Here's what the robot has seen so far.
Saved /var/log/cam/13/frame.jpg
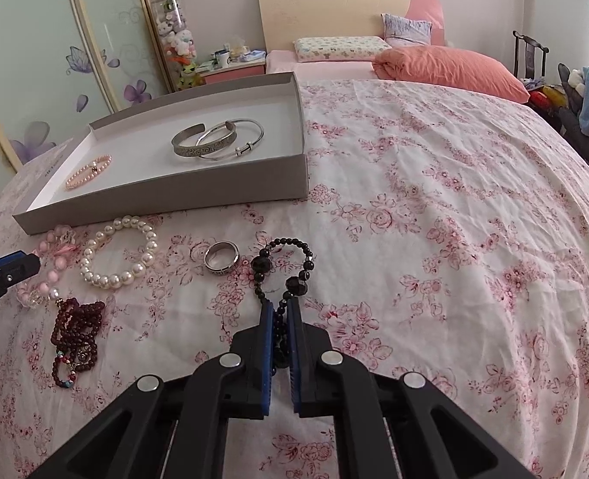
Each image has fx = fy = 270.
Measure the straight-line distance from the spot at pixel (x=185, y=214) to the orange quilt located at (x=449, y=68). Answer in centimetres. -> ~115.4 cm
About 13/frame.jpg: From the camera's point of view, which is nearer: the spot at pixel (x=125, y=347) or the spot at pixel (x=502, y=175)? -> the spot at pixel (x=125, y=347)
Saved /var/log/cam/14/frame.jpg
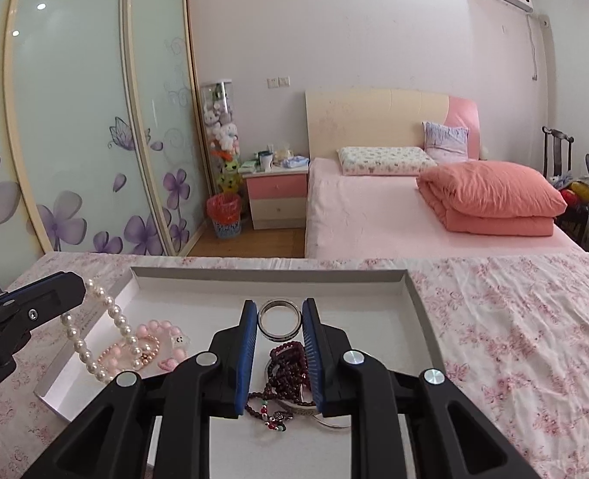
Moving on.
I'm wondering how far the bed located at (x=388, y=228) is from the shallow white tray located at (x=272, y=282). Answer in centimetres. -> ~86.1 cm
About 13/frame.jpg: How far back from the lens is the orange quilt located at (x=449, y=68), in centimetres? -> ~78.1 cm
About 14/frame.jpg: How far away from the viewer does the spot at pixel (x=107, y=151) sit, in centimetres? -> ~101.2 cm
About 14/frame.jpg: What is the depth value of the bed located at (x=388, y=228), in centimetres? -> ~102.9 cm
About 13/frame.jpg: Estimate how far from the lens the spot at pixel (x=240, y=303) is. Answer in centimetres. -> ~13.3 cm
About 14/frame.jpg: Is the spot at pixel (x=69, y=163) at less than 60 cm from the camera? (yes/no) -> no
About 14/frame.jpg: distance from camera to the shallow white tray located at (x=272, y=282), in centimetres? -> ~27.4 cm
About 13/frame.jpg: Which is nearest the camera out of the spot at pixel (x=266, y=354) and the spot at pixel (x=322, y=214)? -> the spot at pixel (x=266, y=354)
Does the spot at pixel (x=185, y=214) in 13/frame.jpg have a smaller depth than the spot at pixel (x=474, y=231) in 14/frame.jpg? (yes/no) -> yes
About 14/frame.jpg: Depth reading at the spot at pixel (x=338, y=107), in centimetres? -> ~181.2 cm
